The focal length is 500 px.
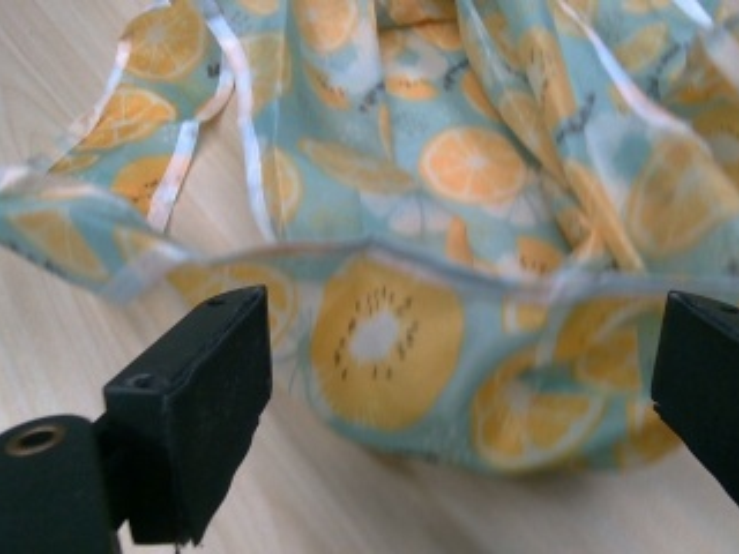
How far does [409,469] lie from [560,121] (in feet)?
0.46

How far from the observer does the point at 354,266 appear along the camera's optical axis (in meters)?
0.14

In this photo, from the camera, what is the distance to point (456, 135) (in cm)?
24.2

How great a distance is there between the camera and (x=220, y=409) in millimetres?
78

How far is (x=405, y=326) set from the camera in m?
0.13

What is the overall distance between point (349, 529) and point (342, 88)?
18.5cm

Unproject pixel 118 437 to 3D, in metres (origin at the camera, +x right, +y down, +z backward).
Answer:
(-0.031, 0.020, -0.066)

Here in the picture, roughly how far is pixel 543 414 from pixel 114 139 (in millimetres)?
212

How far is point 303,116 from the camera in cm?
20.5

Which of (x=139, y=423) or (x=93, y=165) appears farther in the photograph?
(x=93, y=165)

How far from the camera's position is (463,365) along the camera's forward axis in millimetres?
126

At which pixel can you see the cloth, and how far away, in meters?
(479,208), 0.217 meters

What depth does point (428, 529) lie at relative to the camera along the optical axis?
0.495 feet

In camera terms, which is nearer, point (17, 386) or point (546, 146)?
point (17, 386)

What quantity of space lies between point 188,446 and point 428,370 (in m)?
0.07

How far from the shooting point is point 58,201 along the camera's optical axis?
14.2 cm

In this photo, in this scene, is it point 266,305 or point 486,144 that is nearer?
point 266,305

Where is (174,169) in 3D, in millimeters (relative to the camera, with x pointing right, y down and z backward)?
(-84, -47, -226)
